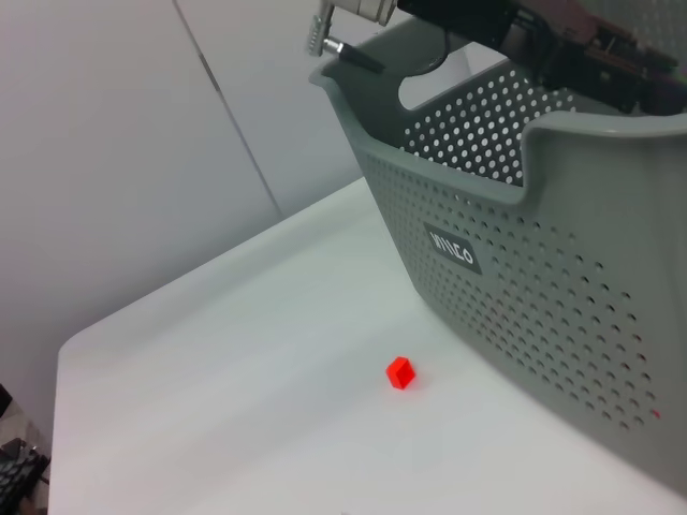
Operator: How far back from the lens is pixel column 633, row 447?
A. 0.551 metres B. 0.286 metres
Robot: B. 0.286 metres
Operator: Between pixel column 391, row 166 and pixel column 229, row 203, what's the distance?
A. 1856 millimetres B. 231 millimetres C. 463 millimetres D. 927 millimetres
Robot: C. 463 millimetres
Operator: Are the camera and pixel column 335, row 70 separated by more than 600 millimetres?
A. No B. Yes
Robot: A. No
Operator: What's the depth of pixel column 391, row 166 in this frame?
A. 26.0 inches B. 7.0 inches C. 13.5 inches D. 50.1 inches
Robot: C. 13.5 inches
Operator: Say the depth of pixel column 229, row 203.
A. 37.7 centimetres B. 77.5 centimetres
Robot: B. 77.5 centimetres
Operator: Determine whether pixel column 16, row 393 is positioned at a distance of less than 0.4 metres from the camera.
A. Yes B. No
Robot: B. No
